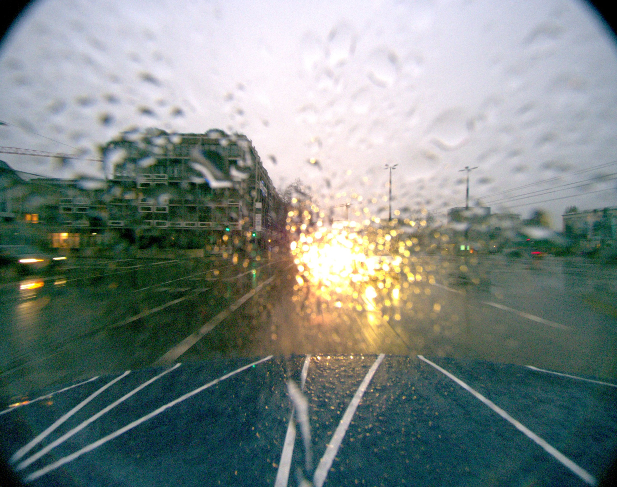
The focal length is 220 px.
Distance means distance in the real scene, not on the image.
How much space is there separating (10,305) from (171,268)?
13186 mm

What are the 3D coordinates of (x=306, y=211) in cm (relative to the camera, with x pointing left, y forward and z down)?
(64, 4658, -741)

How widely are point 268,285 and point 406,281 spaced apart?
599cm

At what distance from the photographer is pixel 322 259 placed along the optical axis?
3226 centimetres

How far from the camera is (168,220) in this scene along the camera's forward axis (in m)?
40.6

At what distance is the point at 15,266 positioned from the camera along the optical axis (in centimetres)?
1080

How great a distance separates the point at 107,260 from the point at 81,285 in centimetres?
1175

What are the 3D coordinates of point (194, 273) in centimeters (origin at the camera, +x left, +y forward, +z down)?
(645, 1216, 152)

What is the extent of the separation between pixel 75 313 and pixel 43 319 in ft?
1.68

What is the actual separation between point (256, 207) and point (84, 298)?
33.4m

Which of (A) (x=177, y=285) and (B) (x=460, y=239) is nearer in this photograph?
(A) (x=177, y=285)

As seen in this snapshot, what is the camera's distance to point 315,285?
348 inches

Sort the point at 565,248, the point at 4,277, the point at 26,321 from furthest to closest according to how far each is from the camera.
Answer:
the point at 565,248
the point at 4,277
the point at 26,321

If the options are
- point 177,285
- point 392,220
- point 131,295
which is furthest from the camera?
point 392,220

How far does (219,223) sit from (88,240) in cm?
2642

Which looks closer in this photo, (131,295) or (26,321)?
(26,321)

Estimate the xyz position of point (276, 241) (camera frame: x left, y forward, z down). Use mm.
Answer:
(11722, 76706, -1766)

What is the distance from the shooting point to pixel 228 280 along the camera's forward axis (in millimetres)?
9991

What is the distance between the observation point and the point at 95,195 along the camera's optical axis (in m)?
40.2

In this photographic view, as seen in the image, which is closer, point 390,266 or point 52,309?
point 52,309

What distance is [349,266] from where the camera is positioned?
1381 centimetres

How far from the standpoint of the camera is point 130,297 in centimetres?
715

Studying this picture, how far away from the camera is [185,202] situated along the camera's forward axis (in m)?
37.9
